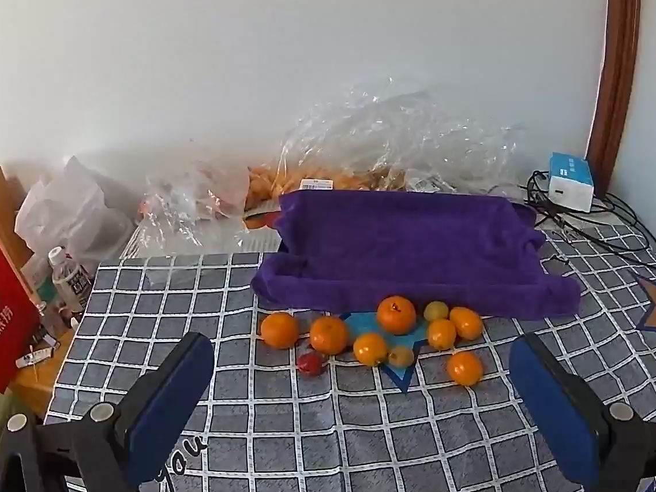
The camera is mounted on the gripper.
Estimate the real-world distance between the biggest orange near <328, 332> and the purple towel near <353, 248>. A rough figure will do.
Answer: ~16 centimetres
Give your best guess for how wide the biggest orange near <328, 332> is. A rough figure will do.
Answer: ~4 centimetres
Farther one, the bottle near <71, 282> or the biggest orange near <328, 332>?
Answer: the bottle
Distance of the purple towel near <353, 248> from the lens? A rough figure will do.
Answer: ~48 centimetres
